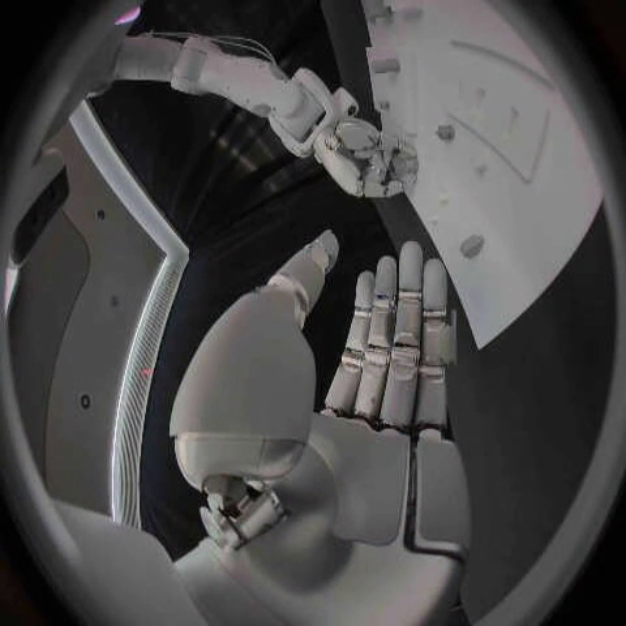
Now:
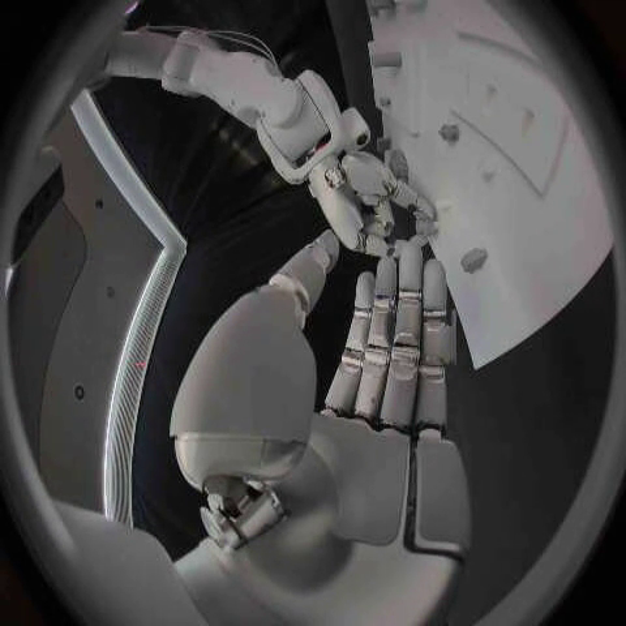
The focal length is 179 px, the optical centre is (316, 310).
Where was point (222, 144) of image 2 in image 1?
[221, 151]
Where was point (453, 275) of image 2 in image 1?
[452, 262]
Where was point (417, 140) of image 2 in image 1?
[416, 139]
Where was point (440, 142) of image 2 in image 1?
[437, 142]
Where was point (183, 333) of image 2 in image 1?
[187, 339]
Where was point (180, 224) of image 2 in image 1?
[182, 232]
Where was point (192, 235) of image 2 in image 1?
[194, 242]
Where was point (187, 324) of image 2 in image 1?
[191, 330]
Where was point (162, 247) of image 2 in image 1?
[164, 255]
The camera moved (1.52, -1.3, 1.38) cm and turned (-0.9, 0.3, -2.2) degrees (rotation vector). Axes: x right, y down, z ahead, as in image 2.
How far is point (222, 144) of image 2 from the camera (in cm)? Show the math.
Match in image 1: (221, 151)
Lens distortion: too large to triangulate
Depth ≈ 98.2 cm
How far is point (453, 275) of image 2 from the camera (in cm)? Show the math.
Match in image 1: (452, 262)
Lens distortion: too large to triangulate
Depth ≈ 18.3 cm
